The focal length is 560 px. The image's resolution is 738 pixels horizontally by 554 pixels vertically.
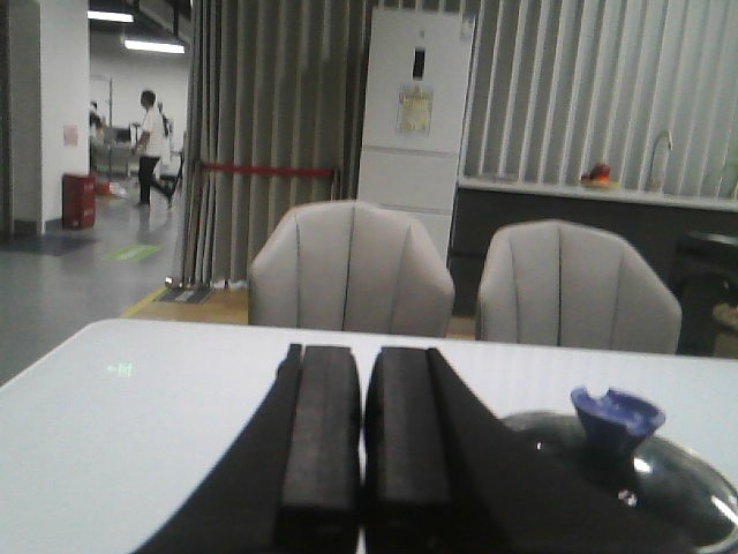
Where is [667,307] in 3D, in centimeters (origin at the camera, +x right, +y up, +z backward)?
(67.7, -12.8, -129.8)

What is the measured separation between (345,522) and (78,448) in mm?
539

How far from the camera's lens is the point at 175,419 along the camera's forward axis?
1.935 feet

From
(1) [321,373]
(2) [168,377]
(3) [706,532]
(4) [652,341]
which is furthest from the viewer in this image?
(4) [652,341]

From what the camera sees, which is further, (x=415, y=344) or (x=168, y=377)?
(x=415, y=344)

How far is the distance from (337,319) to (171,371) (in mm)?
709

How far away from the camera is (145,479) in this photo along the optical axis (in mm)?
490

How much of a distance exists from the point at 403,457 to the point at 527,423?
1.328 ft

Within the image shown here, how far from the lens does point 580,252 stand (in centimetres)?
141.3

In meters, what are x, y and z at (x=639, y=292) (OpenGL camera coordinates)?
(0.633, -0.097, -1.338)

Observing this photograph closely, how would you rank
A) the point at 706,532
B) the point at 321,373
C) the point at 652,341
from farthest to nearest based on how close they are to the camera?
the point at 652,341 → the point at 706,532 → the point at 321,373

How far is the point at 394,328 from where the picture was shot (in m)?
1.36

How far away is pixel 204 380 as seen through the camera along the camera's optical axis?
2.248ft

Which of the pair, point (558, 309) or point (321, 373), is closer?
point (321, 373)

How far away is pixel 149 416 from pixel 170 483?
12.1 cm

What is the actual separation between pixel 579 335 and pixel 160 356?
101.7 cm

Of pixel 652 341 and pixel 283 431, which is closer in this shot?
pixel 283 431

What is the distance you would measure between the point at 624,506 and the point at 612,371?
0.87 m

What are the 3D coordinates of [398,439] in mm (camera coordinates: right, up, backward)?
(5, -30, -90)

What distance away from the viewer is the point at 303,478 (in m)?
0.08

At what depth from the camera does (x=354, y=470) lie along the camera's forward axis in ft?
0.27

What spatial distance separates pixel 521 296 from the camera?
1.37 metres

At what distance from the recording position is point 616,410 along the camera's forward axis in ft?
1.27
